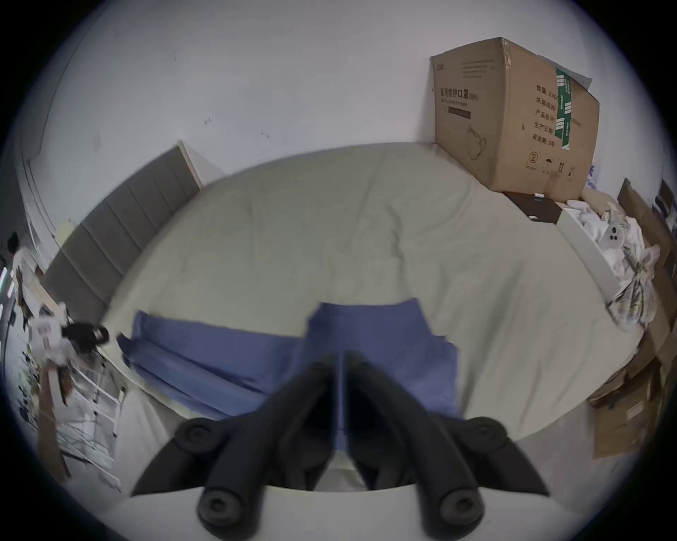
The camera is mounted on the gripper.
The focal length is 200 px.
Q: Distance from camera to the spot at pixel <514, 240>: does it exceed 70cm? Yes or no?
A: no
Q: depth of the spot at pixel <213, 294>
A: about 36.9cm
Q: Determine the distance from the spot at pixel <445, 196> to the spot at pixel <260, 358>.
A: about 56.0cm
Q: For this image, determine the depth of the spot at pixel <506, 217>.
A: about 37.7cm
Q: what's the real distance the spot at pixel <514, 240> to the spot at pixel <213, 294>
A: about 66.2cm
Q: Relative to the camera, is the spot at pixel <260, 358> farther off than the spot at pixel <445, 196>? Yes or no?
A: no
Q: Depth estimate for the spot at pixel <300, 229>, please.
A: about 45.7cm
